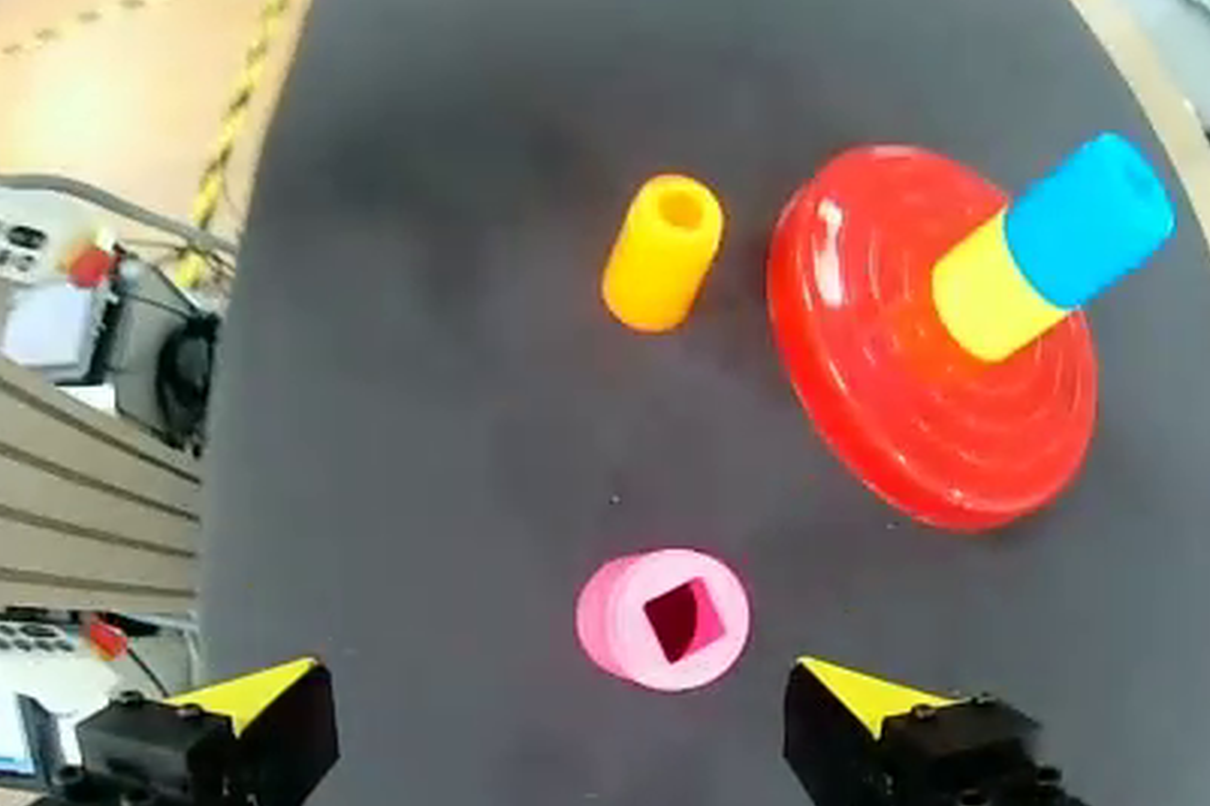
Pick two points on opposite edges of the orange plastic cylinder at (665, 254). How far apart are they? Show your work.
True size ~ 2.8 cm
Endpoints: (620, 234), (703, 272)
Apparent size = sqrt((703 - 620)**2 + (272 - 234)**2) = 91 px
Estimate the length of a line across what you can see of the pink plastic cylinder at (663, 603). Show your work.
True size ~ 3.4 cm
Endpoints: (663, 550), (663, 689)
Apparent size = 689 - 550 = 139 px
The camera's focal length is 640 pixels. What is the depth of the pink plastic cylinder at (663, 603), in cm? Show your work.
Distance from the camera = focal length * true size / apparent size = 640 * 3.4 / 139 = 15.7 cm
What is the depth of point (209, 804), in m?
0.061
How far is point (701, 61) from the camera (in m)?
0.270
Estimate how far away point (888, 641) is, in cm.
20.9
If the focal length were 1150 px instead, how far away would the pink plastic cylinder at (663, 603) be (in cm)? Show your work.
Distance from the camera = focal length * true size / apparent size = 1150 * 3.4 / 139 = 28.1 cm
